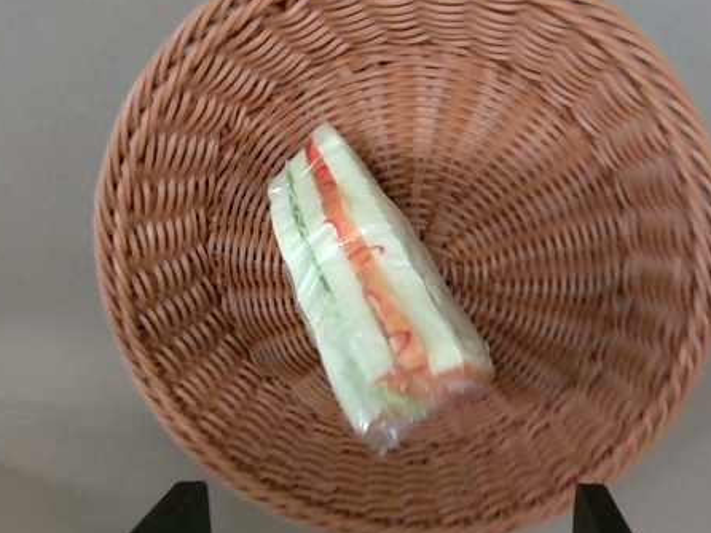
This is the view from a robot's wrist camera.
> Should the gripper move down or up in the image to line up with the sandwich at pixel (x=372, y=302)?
up
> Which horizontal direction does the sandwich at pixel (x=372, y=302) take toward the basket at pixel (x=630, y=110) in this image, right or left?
right
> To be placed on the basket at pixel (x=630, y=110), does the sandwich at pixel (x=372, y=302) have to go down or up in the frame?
up
